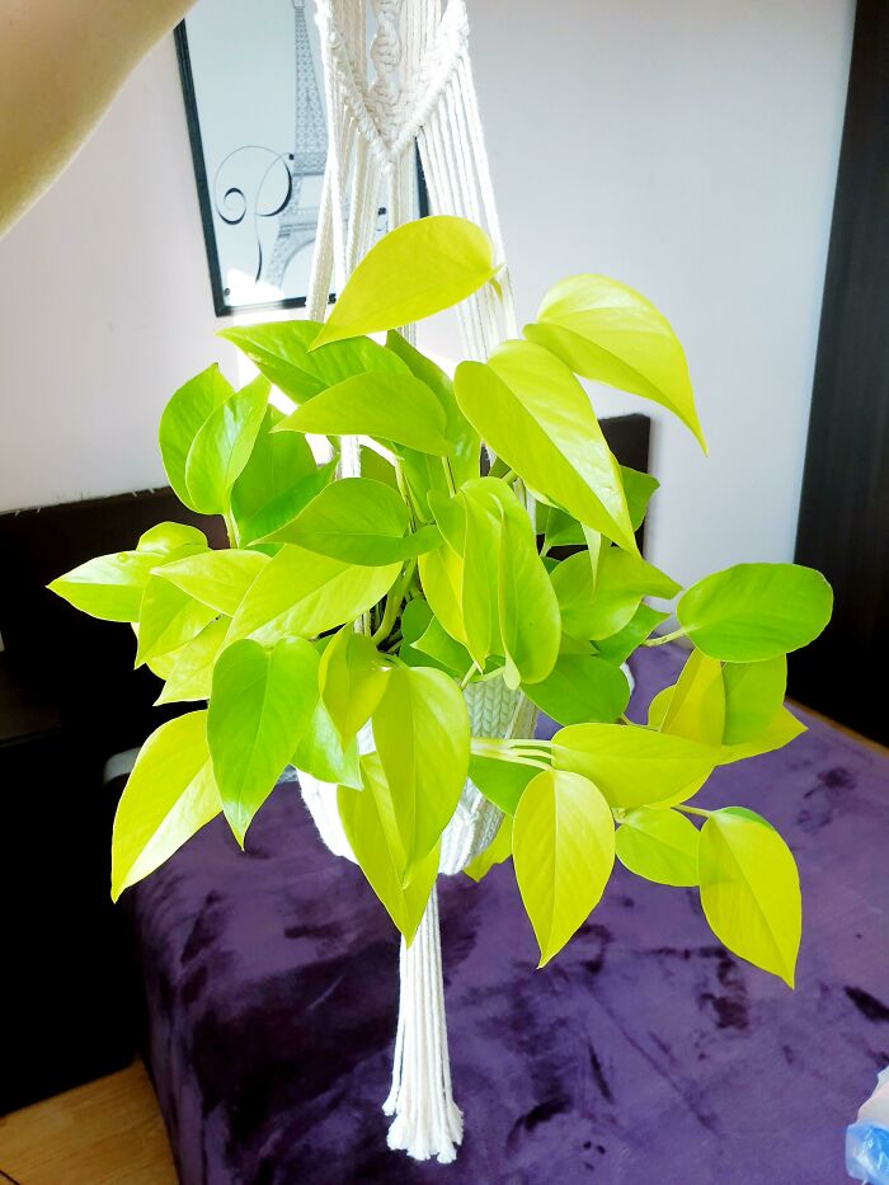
Query: Could you tell me how far apart the heart-shaped green leaf seen at column 545, row 433 and the plant stem seen at column 394, row 602 really are?
[A] 2.8 inches [B] 8.0 inches [C] 13.6 inches [D] 4.7 inches
Result: [B] 8.0 inches
Query: What depth would a depth sensor at the camera report for the plant stem seen at column 394, row 602?
[A] 34.0 inches [B] 61.6 inches
Result: [A] 34.0 inches
Query: Give me the depth of the hanging potted plant seen at column 450, row 622.
[A] 30.3 inches [B] 91.1 inches [C] 52.6 inches
Result: [A] 30.3 inches
Query: How far apart are point column 285, row 661 and the hanging potted plant seen at column 450, row 622 in real space, point to point?
[A] 3.8 inches [B] 6.3 inches
Result: [A] 3.8 inches
Query: What depth would a depth sensor at the camera report for point column 285, row 661?
[A] 9.6 inches [B] 17.0 inches [C] 30.0 inches
Result: [C] 30.0 inches
